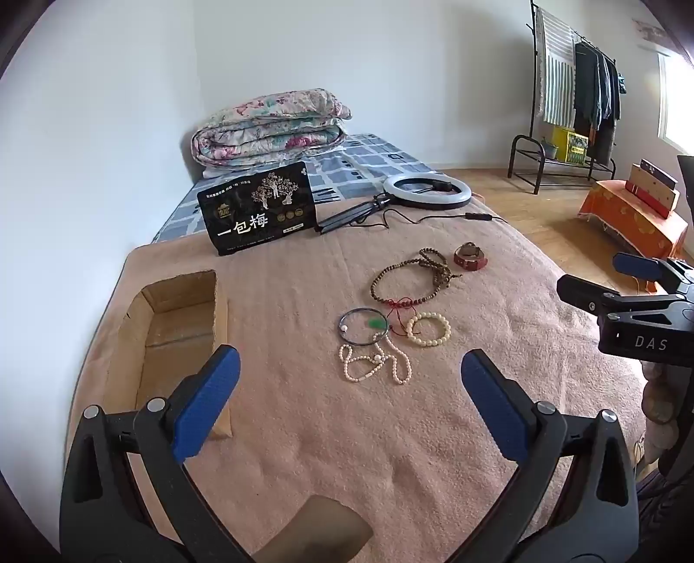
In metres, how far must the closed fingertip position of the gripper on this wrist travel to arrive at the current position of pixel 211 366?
0.07

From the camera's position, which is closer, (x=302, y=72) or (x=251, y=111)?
(x=251, y=111)

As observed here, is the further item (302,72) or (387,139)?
(387,139)

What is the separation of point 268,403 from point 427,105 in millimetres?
1935

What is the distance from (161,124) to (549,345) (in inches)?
51.46

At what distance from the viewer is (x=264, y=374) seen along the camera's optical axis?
316 mm

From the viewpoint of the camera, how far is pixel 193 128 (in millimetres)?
1066

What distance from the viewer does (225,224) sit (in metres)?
0.51

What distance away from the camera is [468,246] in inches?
18.63

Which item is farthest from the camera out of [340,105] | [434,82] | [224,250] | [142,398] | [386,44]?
[434,82]

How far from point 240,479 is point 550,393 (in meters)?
0.39

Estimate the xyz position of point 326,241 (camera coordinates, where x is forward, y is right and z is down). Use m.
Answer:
(0.548, -0.044, -0.065)

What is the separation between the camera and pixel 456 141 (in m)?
1.75

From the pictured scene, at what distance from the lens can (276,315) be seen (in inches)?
15.63

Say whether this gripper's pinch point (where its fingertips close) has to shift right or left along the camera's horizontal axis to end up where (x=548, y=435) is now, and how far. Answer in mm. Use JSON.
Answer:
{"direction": "right", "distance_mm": 59}

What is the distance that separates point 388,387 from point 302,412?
4.17 inches

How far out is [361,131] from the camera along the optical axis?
1586 millimetres

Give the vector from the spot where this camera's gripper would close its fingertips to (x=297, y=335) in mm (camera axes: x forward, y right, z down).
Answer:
(234, -71, 53)

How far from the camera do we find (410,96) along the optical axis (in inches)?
58.55

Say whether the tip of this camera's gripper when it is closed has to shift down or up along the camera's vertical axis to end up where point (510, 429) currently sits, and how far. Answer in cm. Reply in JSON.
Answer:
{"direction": "down", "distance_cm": 1.7}

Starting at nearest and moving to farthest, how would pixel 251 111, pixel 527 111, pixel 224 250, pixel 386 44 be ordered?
pixel 224 250 < pixel 251 111 < pixel 386 44 < pixel 527 111

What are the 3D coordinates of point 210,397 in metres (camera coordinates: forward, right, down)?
(0.081, -0.050, 0.046)

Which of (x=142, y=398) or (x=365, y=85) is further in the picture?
(x=365, y=85)

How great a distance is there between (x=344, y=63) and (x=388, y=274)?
1536mm

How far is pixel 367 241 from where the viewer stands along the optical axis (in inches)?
21.18

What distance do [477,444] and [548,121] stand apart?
212.1 cm

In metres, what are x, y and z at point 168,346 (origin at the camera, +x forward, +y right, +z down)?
(0.341, -0.283, 0.116)
